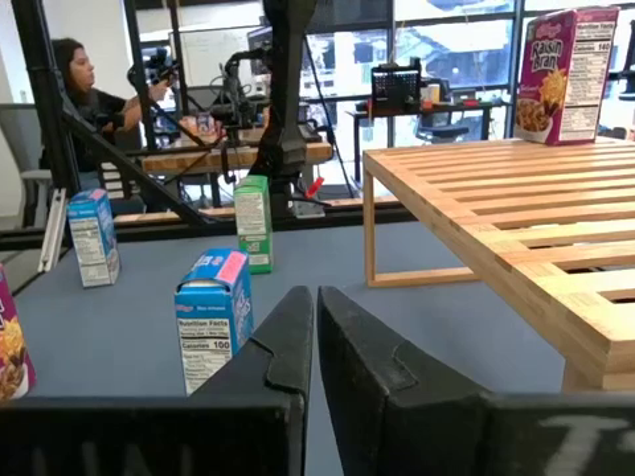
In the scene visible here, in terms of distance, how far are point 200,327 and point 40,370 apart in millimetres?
231

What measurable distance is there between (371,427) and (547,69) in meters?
0.466

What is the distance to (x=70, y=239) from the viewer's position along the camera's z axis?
2.345 ft

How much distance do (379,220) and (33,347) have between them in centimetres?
55.8

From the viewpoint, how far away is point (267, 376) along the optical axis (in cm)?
6.2

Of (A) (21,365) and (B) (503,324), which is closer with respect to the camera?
(A) (21,365)

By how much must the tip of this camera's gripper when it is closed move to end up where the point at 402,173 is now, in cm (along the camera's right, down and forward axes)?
(6.5, -6.7, 22.9)

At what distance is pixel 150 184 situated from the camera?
0.709 meters

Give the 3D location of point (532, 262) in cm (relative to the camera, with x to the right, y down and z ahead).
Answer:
(7.8, 0.9, 16.4)

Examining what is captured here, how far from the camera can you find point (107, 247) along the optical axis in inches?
22.14

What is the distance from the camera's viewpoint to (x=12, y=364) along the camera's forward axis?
33.9 cm

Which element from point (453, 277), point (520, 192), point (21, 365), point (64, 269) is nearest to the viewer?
point (520, 192)

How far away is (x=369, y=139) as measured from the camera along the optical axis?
14.549ft

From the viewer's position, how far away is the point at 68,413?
32 mm

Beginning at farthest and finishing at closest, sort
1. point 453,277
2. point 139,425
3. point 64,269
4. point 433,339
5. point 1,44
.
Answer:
point 1,44 → point 64,269 → point 453,277 → point 433,339 → point 139,425

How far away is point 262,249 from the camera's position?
570 millimetres

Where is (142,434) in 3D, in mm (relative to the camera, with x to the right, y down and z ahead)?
(-14, 15, 32)

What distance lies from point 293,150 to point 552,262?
59.6 centimetres

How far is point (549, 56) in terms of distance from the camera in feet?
1.411

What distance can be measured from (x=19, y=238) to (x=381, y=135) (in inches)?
159.41

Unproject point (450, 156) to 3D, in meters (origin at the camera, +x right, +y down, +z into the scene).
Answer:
(0.124, -0.077, 0.415)

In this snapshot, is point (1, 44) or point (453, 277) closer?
point (453, 277)

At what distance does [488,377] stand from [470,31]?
453.2cm

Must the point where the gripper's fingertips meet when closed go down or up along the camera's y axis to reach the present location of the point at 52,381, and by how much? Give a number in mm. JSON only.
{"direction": "down", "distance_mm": 116}

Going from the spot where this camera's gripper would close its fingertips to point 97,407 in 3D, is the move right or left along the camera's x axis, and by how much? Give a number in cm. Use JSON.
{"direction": "left", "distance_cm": 1.7}

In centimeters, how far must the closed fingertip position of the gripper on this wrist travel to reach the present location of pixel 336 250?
54.8

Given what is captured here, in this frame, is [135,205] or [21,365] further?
[135,205]
